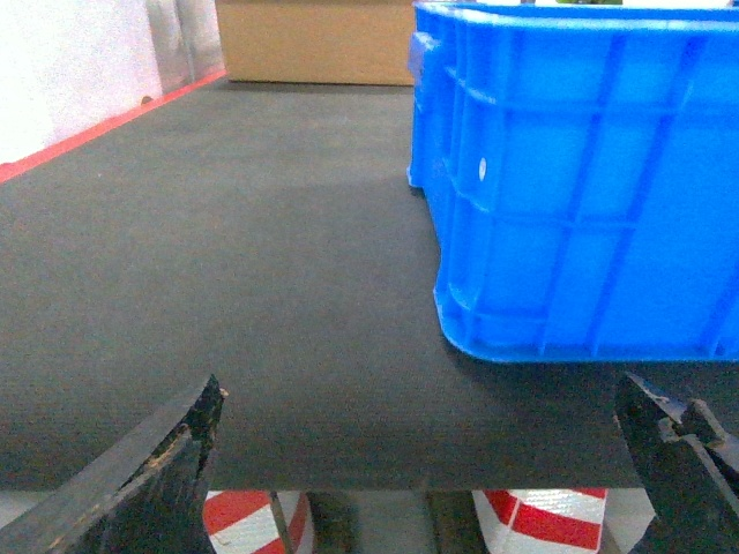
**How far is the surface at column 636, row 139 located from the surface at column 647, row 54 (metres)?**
About 0.033 metres.

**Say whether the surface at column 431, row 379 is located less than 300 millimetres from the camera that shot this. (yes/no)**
yes

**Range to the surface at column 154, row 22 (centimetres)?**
Somewhere near 97.6 centimetres.

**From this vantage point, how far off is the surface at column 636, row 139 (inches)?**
Approximately 7.8 inches.

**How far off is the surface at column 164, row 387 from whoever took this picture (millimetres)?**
Maybe 250 millimetres.

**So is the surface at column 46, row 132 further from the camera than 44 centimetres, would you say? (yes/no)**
yes

